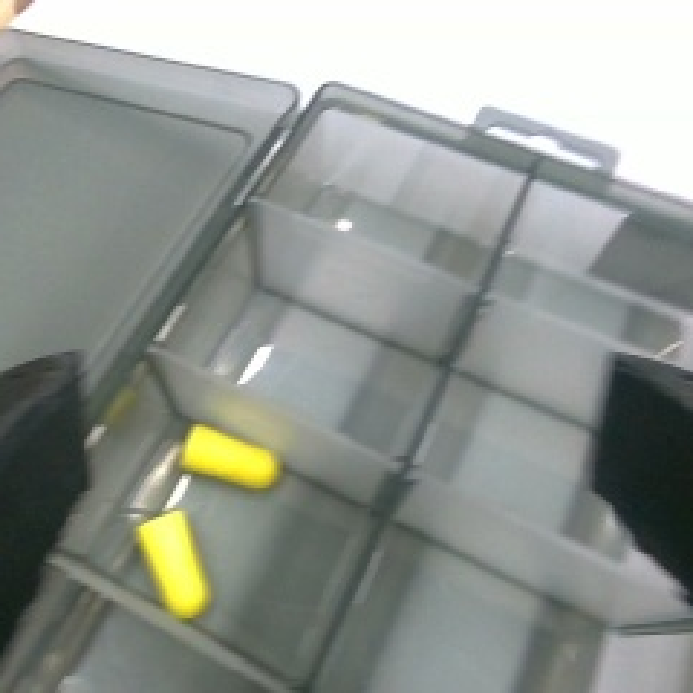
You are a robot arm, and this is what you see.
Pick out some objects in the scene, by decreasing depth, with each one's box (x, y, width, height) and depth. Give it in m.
1. yellow foam earplug: [179, 424, 101, 67], 0.165 m
2. yellow foam earplug: [136, 511, 75, 107], 0.155 m

